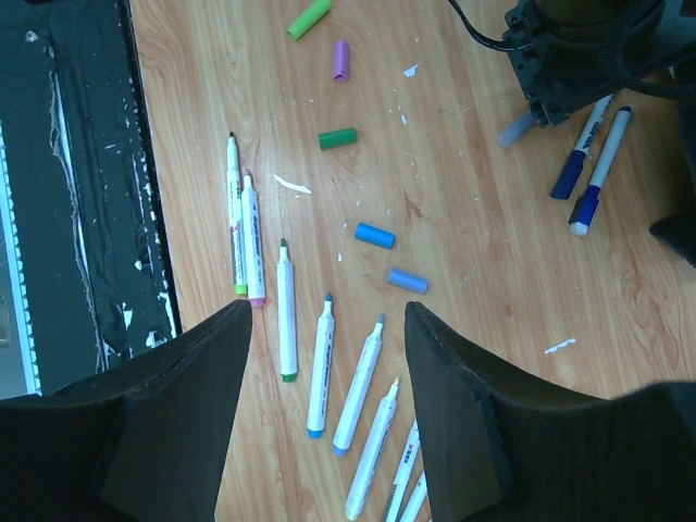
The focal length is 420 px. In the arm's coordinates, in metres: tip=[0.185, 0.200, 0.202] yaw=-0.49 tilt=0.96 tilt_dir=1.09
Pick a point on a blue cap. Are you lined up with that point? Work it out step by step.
Blue cap: at (365, 233)
Going straight down, the gripper lands at: (339, 304)
Offset right in the image ≈ 0.021 m
Offset up in the image ≈ 0.056 m
Image right, in the arm's axes = (cos(yaw), sin(yaw)) = (cos(-0.49), sin(-0.49)) = (0.882, -0.471)
Image up, in the arm's axes = (-sin(yaw), cos(yaw)) = (0.471, 0.882)
Move = offset right × image right + offset up × image up = 0.021 × (0.882, -0.471) + 0.056 × (0.471, 0.882) = (0.045, 0.040) m
New position = tip + move = (0.185, 0.200) + (0.045, 0.040) = (0.230, 0.240) m
Distance to move = √(0.045² + 0.040²) = 0.060 m
Lined up (within 0.02 m)? 0.060 ≥ 0.02, so no
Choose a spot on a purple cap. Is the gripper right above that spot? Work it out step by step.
Purple cap: at (342, 53)
Going straight down, the gripper lands at: (339, 304)
Offset right in the image ≈ 0.002 m
Offset up in the image ≈ 0.205 m
Image right, in the arm's axes = (cos(yaw), sin(yaw)) = (cos(-0.49), sin(-0.49)) = (0.882, -0.471)
Image up, in the arm's axes = (-sin(yaw), cos(yaw)) = (0.471, 0.882)
Move = offset right × image right + offset up × image up = 0.002 × (0.882, -0.471) + 0.205 × (0.471, 0.882) = (0.098, 0.180) m
New position = tip + move = (0.185, 0.200) + (0.098, 0.180) = (0.283, 0.380) m
Distance to move = √(0.098² + 0.180²) = 0.205 m
Lined up (within 0.02 m)? 0.205 ≥ 0.02, so no
